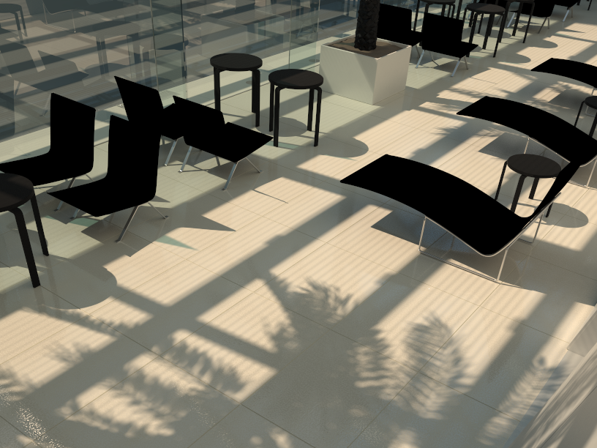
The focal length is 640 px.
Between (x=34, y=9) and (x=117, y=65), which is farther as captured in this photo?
(x=117, y=65)

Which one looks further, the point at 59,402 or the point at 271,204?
the point at 271,204

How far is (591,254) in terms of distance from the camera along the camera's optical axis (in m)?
6.50

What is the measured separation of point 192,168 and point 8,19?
2.33 m

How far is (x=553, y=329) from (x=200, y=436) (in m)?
3.13

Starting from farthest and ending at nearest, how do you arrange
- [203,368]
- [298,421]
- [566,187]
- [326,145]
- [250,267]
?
1. [326,145]
2. [566,187]
3. [250,267]
4. [203,368]
5. [298,421]

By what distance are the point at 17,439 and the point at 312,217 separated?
379cm

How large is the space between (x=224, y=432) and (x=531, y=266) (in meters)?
3.60

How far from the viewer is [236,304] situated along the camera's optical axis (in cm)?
543

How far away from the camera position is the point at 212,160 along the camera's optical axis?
26.2 ft

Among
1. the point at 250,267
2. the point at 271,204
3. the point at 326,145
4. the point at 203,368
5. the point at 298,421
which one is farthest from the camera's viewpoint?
the point at 326,145

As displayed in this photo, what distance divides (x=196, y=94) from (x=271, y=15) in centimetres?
183

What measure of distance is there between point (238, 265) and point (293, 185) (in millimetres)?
1809

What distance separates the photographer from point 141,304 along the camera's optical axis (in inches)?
211

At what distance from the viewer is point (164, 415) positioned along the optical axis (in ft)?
13.9

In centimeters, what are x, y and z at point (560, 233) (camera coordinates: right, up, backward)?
(276, -10, -686)

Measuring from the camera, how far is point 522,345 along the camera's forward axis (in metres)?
5.14

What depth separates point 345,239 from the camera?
256 inches

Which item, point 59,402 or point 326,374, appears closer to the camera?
point 59,402

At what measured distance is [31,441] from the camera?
13.0 ft

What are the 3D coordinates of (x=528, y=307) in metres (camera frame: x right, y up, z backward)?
(2.03, -0.73, -5.62)

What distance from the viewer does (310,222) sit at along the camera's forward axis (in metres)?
6.77

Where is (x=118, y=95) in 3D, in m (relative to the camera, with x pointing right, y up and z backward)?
(-2.22, 1.54, -8.28)
